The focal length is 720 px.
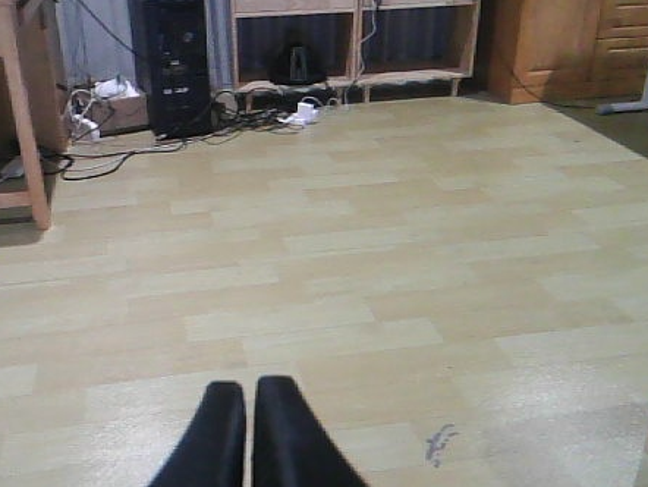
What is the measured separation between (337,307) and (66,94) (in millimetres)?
1844

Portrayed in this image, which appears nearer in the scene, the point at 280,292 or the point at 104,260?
the point at 280,292

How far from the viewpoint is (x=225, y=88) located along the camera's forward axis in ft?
11.90

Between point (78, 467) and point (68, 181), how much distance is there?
155.7 cm

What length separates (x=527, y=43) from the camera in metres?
3.47

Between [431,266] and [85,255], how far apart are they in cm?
102.2

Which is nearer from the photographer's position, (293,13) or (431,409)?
(431,409)

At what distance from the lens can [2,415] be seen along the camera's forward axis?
1.47m

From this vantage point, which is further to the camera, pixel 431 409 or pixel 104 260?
pixel 104 260

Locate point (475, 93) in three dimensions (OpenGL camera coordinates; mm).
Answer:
(761, 760, -3781)

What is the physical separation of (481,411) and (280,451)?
1.52m

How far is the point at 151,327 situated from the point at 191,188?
932 mm

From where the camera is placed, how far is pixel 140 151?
2970 mm

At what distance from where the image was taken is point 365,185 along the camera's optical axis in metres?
2.66

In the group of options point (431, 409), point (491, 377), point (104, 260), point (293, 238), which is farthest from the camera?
point (293, 238)

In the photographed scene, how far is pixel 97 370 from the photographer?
1618 millimetres

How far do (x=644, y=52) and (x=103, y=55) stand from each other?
2.59 meters

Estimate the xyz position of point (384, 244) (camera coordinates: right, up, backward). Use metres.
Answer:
(0.184, -0.003, -2.236)

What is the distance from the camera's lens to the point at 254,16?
3.53 metres

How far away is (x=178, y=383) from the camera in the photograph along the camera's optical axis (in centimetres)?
158.8

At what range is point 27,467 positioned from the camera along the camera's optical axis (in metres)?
1.34

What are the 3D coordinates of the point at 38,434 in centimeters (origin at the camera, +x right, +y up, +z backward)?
(-57.5, -38.8, -142.2)

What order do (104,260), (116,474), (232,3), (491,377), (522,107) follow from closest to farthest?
1. (116,474)
2. (491,377)
3. (104,260)
4. (232,3)
5. (522,107)
